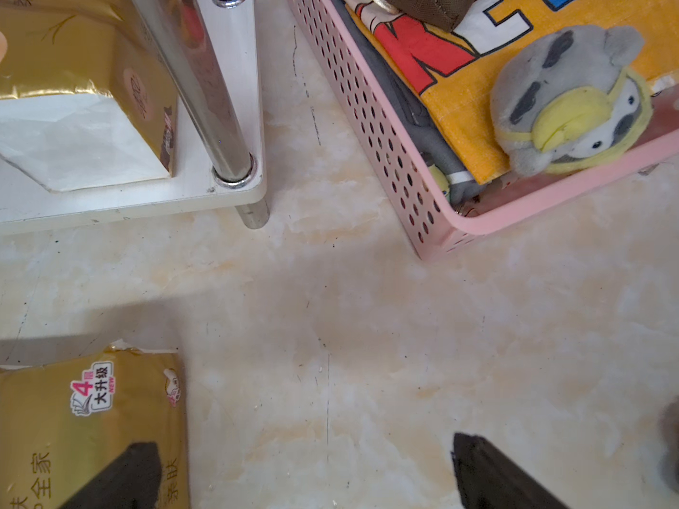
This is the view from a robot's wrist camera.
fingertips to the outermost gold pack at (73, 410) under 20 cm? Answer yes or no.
Yes
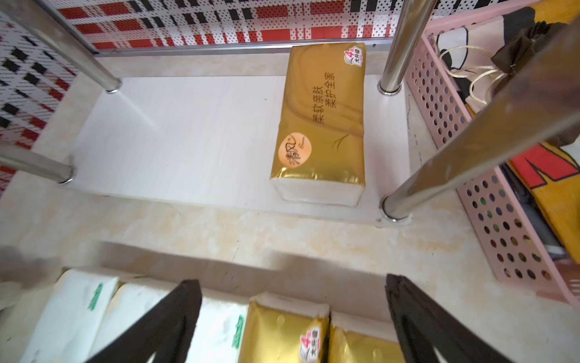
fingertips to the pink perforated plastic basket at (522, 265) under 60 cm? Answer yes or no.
Yes
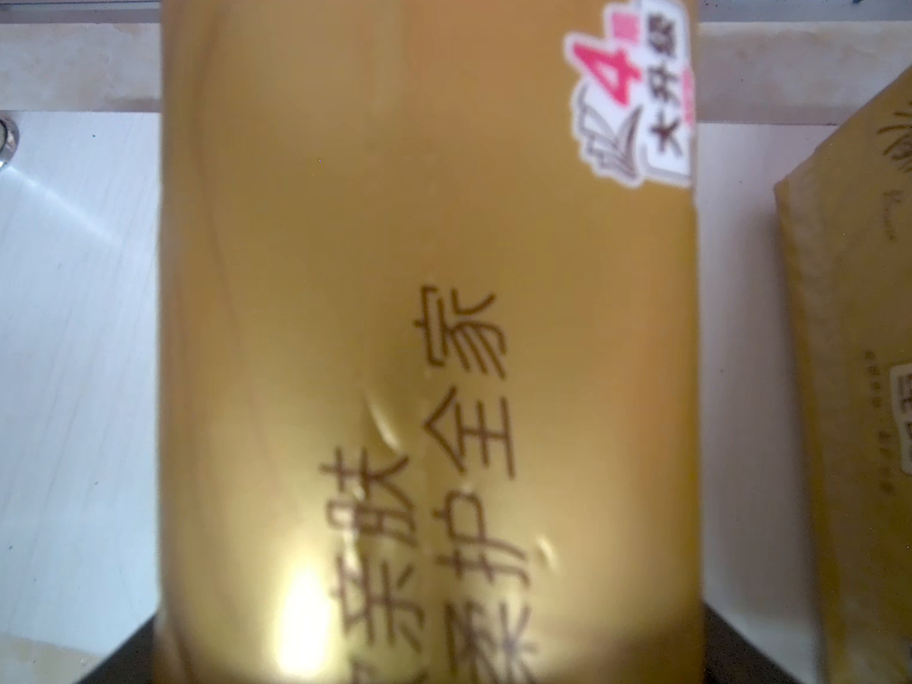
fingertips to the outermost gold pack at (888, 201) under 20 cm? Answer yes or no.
Yes
